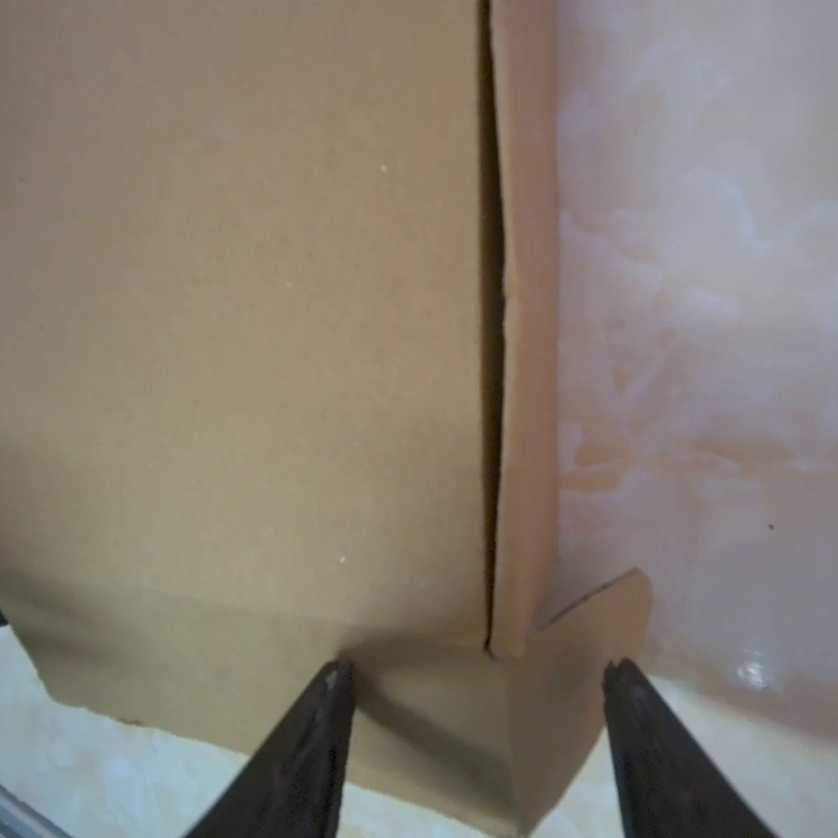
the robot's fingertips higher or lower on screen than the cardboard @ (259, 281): Lower.
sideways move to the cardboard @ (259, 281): 4 cm left.
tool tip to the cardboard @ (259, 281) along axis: 3 cm.
